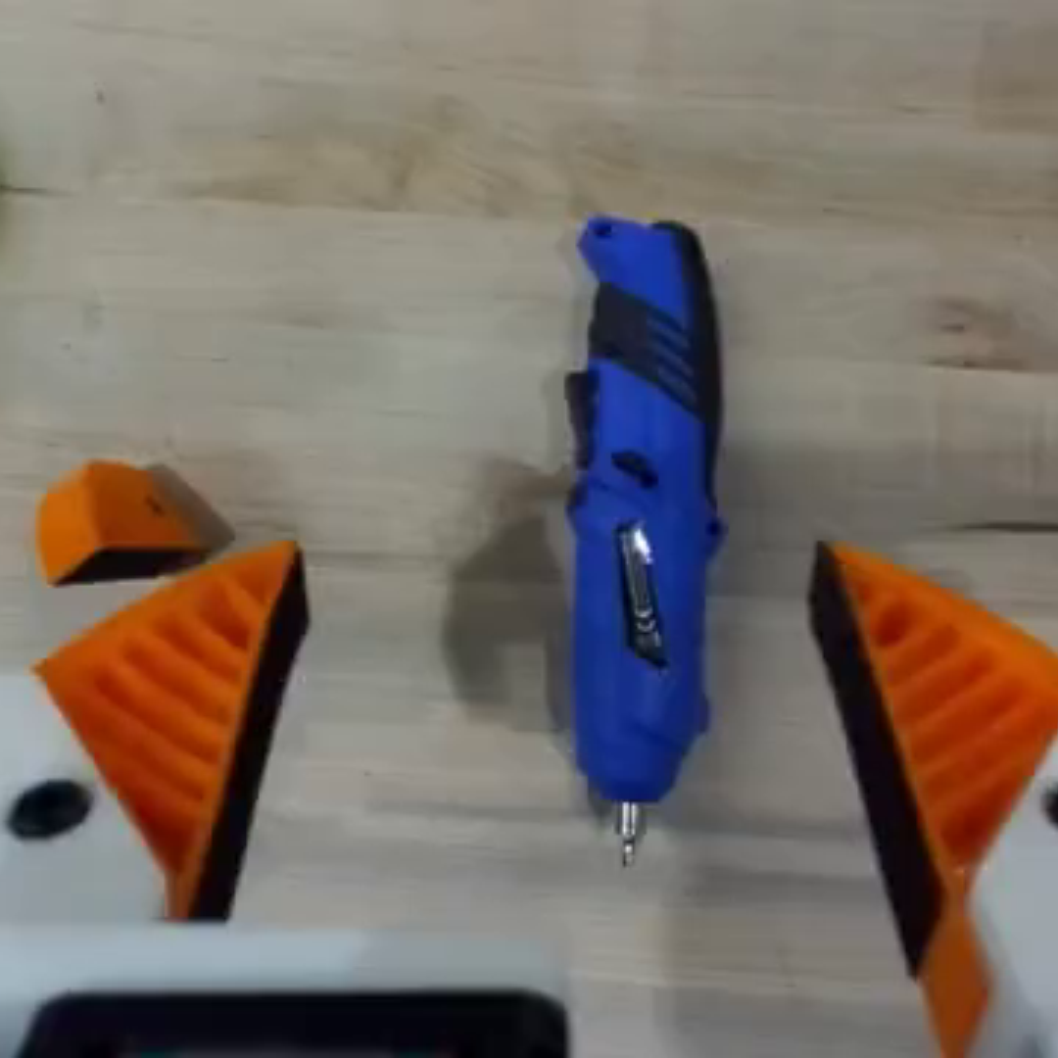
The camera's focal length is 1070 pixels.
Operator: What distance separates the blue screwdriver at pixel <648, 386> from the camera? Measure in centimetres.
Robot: 37.2 cm
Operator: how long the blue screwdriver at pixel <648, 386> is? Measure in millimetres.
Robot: 201 mm
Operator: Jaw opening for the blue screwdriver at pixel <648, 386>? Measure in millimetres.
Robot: 52 mm
